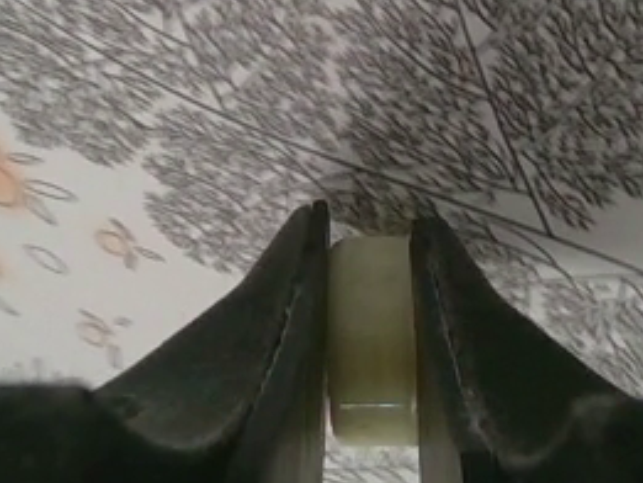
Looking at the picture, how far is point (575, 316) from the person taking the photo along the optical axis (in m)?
0.151

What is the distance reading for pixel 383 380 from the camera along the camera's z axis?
0.133 m

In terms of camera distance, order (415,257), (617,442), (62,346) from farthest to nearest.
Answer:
(62,346) > (415,257) > (617,442)

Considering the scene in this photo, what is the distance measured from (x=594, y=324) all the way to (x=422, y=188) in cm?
3.4

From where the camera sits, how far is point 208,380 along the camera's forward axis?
0.086 m

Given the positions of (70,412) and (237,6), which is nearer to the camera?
(70,412)

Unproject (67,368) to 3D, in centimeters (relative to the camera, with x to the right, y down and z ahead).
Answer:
(-5.3, 2.6, 21.1)

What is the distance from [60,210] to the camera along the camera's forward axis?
178 mm

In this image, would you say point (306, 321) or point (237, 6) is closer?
point (306, 321)

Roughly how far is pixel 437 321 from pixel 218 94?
0.201 feet

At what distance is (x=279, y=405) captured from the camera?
79mm

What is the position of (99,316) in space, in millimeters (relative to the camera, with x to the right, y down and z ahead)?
(-43, 14, 195)

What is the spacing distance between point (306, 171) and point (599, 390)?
78mm

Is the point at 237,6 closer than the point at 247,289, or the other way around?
the point at 247,289

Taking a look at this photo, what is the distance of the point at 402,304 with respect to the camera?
136 millimetres

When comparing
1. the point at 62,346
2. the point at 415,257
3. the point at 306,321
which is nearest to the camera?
the point at 306,321

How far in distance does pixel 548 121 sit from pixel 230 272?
67mm

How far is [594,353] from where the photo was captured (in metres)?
0.154

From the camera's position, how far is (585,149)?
5.11 inches

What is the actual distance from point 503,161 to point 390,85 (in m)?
0.019

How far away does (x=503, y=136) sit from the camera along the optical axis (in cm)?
13.3

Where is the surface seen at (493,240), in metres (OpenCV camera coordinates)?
(0.026, 0.000, 0.146)
